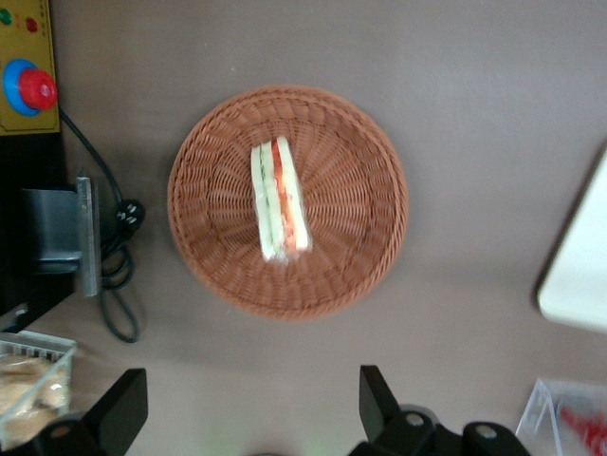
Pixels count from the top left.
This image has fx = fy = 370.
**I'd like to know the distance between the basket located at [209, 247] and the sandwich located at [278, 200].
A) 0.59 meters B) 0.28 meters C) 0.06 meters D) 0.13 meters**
D

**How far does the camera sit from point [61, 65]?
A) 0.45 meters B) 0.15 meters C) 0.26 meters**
A

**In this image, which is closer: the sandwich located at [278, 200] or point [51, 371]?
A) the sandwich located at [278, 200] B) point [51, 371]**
A

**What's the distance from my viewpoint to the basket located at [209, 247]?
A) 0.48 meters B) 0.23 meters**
A

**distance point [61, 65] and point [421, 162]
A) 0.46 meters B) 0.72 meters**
A

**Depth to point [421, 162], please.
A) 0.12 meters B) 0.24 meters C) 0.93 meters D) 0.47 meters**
D

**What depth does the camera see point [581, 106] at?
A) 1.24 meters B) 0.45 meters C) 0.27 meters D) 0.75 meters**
B

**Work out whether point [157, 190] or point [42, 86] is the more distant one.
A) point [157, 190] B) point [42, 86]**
A

